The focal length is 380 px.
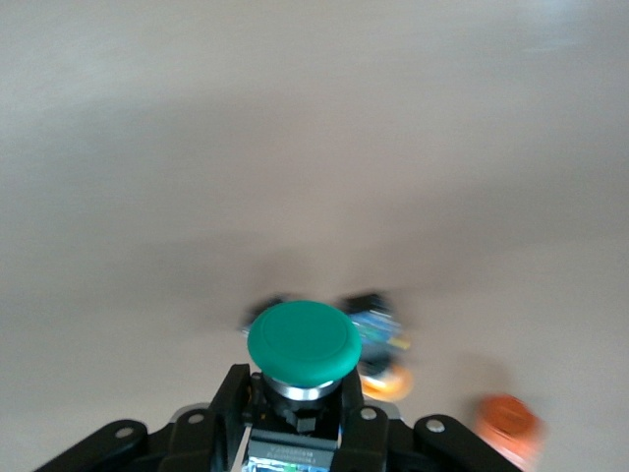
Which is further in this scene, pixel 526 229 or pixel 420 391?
pixel 420 391

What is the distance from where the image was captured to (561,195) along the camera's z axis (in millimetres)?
260

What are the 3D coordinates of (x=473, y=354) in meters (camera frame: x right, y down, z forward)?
(0.132, 0.097, 0.321)

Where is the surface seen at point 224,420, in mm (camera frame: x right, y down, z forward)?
(-30, 58, 121)

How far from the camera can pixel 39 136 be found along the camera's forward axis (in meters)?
0.241

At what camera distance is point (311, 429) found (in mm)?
135

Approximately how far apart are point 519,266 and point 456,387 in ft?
0.415

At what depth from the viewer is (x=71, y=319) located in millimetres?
303

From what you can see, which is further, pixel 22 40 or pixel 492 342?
pixel 492 342

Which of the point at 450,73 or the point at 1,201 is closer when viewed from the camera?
the point at 450,73

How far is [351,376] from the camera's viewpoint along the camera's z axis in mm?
145

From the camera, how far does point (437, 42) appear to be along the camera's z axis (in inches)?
8.62

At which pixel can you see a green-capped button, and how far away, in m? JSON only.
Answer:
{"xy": [303, 342], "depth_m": 0.134}

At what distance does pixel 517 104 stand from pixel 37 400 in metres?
0.454

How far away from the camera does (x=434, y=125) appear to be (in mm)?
239

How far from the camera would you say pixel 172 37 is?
218 millimetres

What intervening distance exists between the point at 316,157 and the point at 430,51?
92 mm

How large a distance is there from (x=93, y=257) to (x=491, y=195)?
288 millimetres
